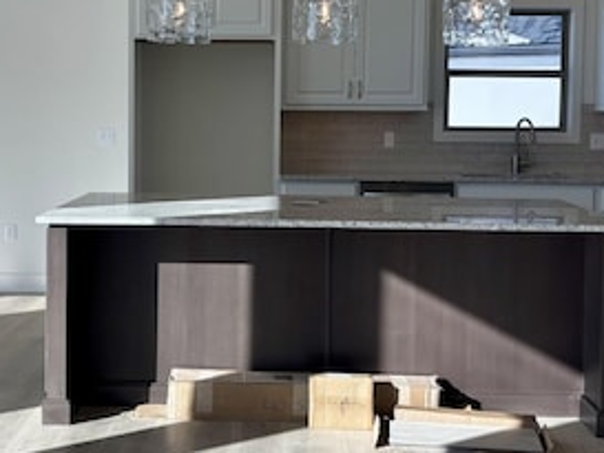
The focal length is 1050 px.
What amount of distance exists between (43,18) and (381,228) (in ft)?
12.1

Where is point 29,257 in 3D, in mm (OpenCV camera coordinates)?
(-1939, 220, 7368)

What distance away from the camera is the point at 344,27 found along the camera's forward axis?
488 centimetres

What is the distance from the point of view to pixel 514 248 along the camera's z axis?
478cm

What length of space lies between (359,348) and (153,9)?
1803mm

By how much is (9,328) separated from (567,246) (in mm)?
3349

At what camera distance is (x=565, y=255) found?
4.79 m

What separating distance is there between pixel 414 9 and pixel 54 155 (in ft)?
8.86

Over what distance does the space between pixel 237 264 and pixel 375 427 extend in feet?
3.09

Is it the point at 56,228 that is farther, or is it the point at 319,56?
the point at 319,56

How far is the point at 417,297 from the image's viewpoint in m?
4.80

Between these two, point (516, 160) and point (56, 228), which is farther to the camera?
point (516, 160)

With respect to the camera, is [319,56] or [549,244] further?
[319,56]

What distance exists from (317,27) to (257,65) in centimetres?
253

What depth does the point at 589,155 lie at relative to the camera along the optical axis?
7268 mm

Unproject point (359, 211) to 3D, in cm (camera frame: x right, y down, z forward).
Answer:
(26, -7, 475)

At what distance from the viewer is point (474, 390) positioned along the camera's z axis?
4835mm

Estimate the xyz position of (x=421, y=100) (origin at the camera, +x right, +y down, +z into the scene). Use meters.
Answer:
(0.79, -0.84, 6.94)

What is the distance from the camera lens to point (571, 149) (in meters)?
7.26

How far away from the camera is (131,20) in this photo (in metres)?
6.68

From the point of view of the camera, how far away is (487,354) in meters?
4.82
